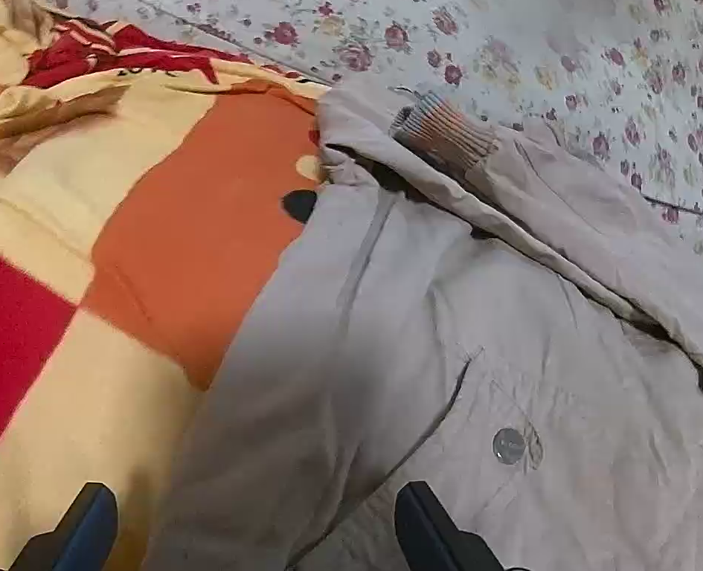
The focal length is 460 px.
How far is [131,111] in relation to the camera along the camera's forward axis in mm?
254

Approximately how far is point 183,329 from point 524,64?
0.463 m

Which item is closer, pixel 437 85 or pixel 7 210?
pixel 7 210

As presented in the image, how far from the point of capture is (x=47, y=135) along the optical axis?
22.7 centimetres

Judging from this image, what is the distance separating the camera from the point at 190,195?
22.2cm

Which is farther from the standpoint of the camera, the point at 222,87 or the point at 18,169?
the point at 222,87

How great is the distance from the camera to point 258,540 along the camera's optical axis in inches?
4.35

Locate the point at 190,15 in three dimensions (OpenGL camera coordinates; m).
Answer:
(-0.146, 0.290, -0.400)

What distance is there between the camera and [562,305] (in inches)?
8.93

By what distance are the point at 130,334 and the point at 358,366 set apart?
86mm

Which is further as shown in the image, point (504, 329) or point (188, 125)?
point (188, 125)

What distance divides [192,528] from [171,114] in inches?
10.29

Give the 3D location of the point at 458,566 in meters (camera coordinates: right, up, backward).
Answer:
(0.024, -0.053, -0.076)

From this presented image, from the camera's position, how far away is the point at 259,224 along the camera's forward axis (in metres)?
0.220

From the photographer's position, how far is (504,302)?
21.7 cm

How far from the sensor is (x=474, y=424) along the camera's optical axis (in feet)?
0.558

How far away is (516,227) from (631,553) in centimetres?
18.2

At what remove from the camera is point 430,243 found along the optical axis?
0.231 meters

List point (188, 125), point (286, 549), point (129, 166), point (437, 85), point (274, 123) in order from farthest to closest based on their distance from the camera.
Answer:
1. point (437, 85)
2. point (274, 123)
3. point (188, 125)
4. point (129, 166)
5. point (286, 549)

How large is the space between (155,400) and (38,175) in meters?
0.138

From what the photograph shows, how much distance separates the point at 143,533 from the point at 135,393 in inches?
1.95

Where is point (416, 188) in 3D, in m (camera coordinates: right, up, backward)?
(0.038, 0.056, -0.260)

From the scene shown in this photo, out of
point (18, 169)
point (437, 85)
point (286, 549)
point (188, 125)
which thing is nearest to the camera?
point (286, 549)
